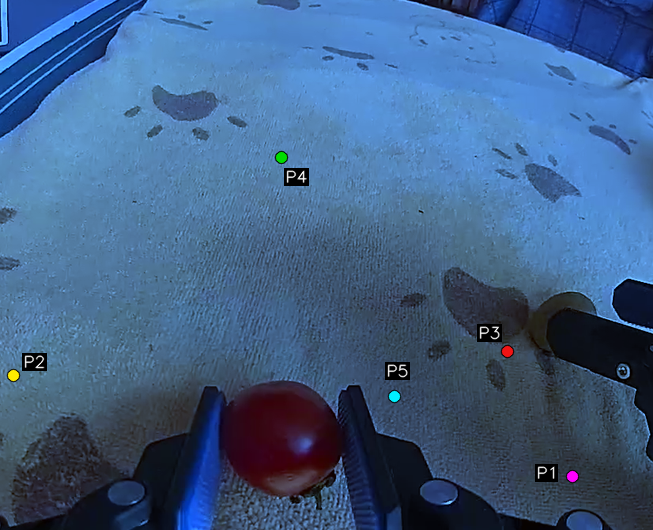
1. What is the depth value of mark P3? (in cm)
About 18.6 centimetres from the camera.
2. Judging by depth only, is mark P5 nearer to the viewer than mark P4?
Yes
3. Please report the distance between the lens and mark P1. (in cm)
That's 14.7 centimetres.
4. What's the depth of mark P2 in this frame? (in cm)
12.8 centimetres from the camera.
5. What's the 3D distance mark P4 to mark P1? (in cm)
Close to 20.1 centimetres.
